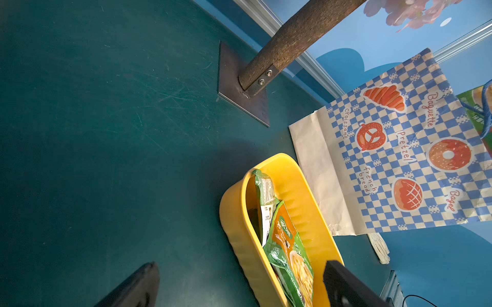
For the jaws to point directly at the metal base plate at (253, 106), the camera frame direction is up.
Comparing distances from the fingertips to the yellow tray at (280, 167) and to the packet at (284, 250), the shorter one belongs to the packet.
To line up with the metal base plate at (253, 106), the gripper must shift right.
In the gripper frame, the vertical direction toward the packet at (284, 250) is down.
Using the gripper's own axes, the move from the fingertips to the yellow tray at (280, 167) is 6.1 cm to the right, 4.3 cm down and 18.1 cm forward.
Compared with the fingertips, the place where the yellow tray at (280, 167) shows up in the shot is higher.
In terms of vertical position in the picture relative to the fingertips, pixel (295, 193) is further up.
